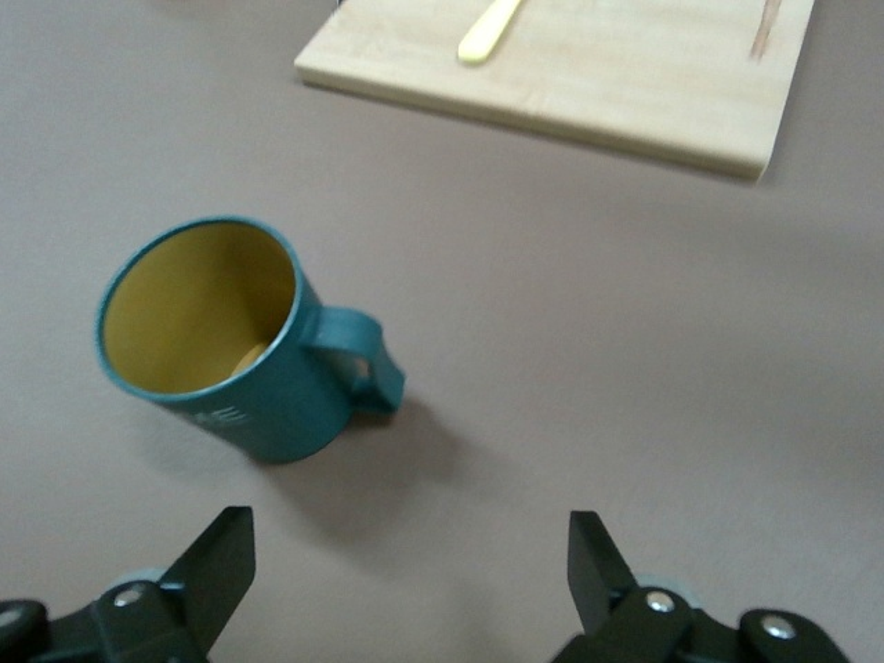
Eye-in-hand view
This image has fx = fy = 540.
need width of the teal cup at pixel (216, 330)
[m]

approx. 0.068 m

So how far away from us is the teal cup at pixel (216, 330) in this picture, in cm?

approx. 26.3 cm

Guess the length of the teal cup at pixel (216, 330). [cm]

approx. 11.8 cm

